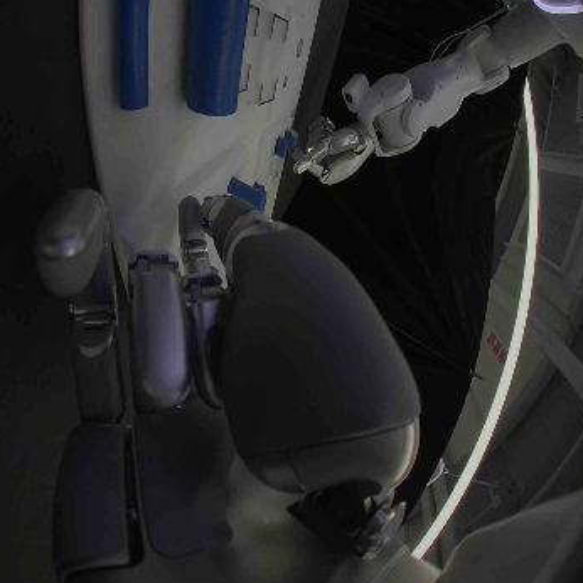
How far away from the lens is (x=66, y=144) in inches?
2.03

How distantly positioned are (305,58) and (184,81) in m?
0.287

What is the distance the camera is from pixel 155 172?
109 millimetres

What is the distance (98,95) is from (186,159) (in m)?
0.080

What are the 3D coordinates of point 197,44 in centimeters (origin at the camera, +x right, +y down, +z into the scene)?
(-4.3, -10.0, 7.9)

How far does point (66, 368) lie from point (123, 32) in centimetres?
14.9

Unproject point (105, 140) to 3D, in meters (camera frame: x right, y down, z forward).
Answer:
(-0.079, -0.052, 0.066)

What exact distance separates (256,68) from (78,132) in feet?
0.475

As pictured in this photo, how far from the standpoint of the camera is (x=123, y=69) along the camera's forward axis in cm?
5.2

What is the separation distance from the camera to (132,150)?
0.279ft

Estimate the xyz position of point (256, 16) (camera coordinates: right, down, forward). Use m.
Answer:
(-0.017, -0.158, 0.112)

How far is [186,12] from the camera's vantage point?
71 millimetres

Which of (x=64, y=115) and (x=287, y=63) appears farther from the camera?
(x=287, y=63)

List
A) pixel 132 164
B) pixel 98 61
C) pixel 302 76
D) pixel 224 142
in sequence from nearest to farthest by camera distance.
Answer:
pixel 98 61 < pixel 132 164 < pixel 224 142 < pixel 302 76

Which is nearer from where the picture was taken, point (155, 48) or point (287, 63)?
point (155, 48)

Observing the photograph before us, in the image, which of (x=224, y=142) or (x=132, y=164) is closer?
(x=132, y=164)

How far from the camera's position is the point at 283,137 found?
13.20 inches

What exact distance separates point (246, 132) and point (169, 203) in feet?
0.391

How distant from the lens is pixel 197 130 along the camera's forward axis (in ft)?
0.430

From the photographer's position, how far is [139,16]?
42 mm

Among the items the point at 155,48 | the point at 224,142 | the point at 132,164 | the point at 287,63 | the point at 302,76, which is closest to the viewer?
the point at 155,48

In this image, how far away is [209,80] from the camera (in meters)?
0.092

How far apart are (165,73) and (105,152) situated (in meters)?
0.048
